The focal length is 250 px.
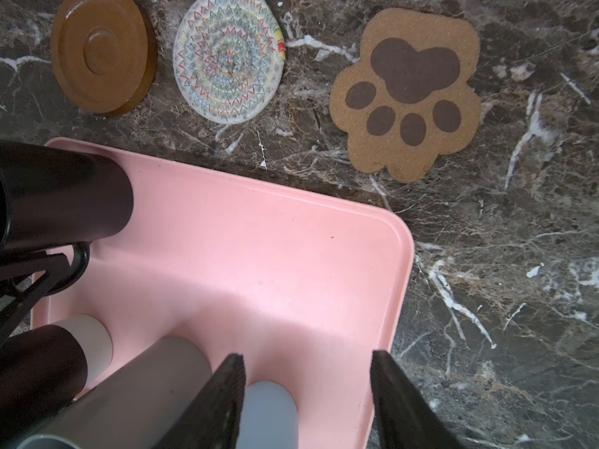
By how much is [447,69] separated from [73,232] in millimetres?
326

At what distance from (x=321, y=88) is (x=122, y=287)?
0.28 meters

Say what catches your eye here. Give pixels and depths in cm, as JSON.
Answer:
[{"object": "pink rectangular tray", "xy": [260, 252], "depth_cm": 24.2}, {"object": "brown saucer-like disc", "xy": [103, 55], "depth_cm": 24.8}, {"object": "whitish round coaster", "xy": [228, 62], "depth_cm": 22.4}, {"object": "brown paw-shaped coaster", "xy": [416, 158], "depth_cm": 20.2}, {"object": "black cylindrical mug", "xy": [46, 195], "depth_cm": 19.1}]

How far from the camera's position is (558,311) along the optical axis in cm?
19.9

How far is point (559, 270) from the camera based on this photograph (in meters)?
0.20

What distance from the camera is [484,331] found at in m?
0.21

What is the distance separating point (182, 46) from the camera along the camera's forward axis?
230mm

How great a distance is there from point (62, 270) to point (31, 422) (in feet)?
0.39

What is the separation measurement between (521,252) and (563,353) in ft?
0.28

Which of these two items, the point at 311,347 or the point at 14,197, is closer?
the point at 14,197

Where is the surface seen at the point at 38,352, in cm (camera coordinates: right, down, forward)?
(-23.3, 10.7, 23.3)

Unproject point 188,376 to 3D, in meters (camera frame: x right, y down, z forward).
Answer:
(-0.103, 0.132, 0.239)

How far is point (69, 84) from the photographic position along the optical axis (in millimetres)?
255

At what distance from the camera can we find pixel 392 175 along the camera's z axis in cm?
21.1

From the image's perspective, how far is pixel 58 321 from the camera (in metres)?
0.28

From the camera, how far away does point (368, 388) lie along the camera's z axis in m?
0.23

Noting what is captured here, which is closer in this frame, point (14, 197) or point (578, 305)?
point (14, 197)
